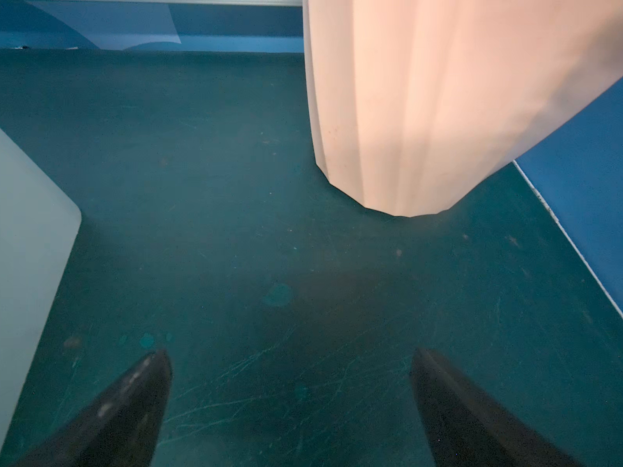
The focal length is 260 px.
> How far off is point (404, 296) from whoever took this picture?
19.5 cm
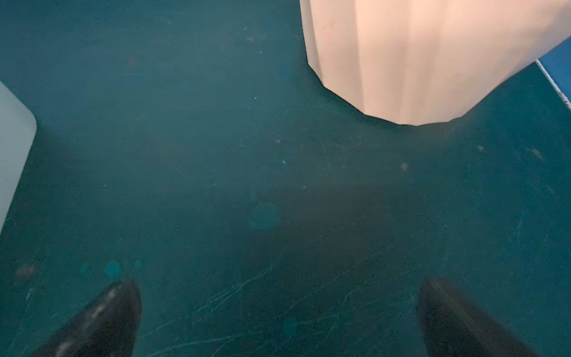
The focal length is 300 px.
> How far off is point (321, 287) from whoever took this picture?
17.3 cm
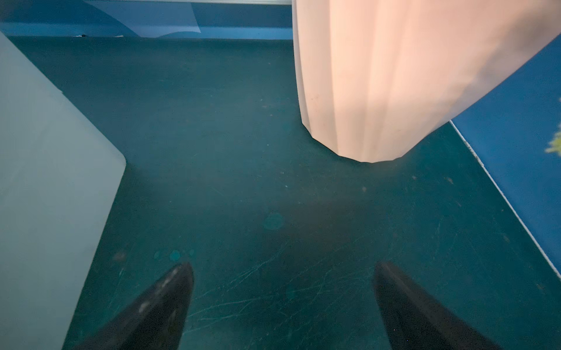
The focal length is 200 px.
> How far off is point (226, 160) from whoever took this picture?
21.6 cm
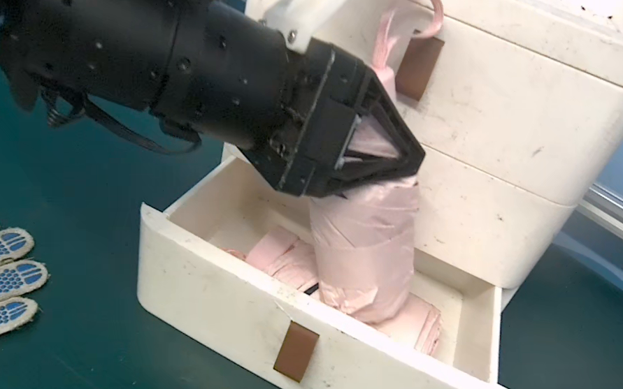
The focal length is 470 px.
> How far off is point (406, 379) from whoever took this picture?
27.8 cm
